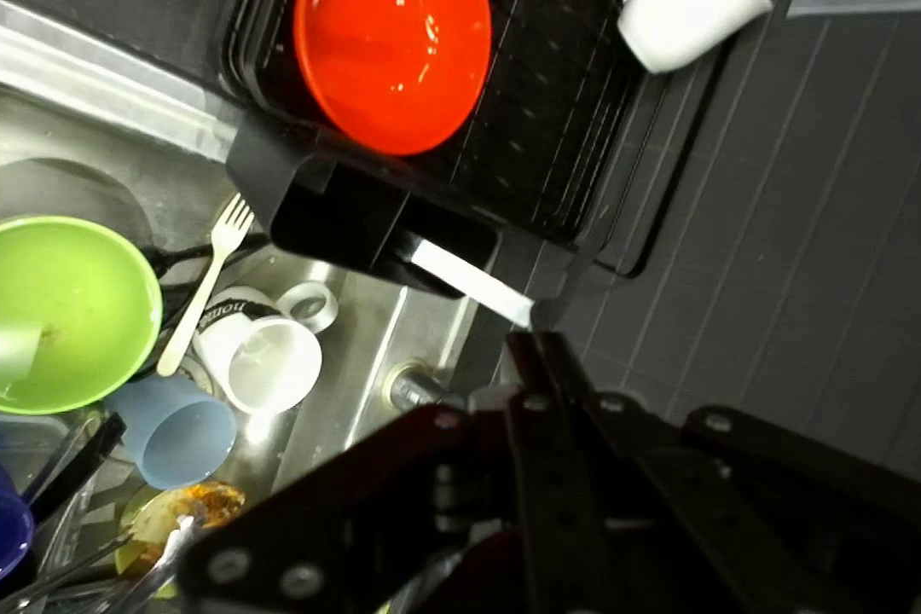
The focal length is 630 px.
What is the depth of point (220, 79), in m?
0.402
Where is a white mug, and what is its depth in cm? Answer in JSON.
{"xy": [256, 350], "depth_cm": 55.9}
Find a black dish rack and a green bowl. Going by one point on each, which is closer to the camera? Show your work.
Black dish rack: pixel (537, 144), depth ≈ 54.6 cm
Green bowl: pixel (43, 315), depth ≈ 47.8 cm
Compare the depths: 47.8 < 54.6
Closer to the camera: green bowl
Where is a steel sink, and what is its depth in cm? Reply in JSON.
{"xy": [85, 86], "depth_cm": 36.4}
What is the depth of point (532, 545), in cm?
8.0
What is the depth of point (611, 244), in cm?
59.5
